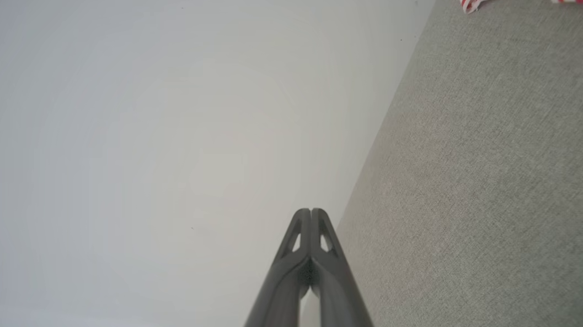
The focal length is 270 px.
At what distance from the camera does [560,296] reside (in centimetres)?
10.9

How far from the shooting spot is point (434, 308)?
0.577 feet

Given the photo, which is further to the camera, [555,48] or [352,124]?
[352,124]

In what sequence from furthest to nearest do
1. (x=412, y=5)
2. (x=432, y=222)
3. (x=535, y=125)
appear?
1. (x=412, y=5)
2. (x=432, y=222)
3. (x=535, y=125)

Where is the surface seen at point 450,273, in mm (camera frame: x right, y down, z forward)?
(108, 74, 170)

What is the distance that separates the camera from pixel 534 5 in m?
0.161

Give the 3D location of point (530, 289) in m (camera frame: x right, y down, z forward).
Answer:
(0.121, 0.063, 0.122)

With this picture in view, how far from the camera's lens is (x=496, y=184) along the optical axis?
0.155 metres

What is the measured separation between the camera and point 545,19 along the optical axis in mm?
151

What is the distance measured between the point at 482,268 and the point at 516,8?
171 mm

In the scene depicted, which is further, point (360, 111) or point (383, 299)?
point (360, 111)

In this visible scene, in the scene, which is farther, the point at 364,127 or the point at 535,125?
the point at 364,127

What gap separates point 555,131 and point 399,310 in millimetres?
168

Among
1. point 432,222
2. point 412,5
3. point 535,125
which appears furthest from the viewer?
point 412,5

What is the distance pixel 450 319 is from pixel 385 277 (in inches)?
3.30

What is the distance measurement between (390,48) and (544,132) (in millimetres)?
472

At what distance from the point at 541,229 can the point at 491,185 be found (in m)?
0.039

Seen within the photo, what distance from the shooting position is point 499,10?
190 mm

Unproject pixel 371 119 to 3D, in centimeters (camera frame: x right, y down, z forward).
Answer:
(18.0, -10.0, 61.3)

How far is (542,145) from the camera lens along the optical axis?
135mm

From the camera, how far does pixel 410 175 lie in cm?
24.8

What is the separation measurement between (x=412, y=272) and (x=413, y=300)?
22mm

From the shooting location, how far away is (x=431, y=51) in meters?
0.272
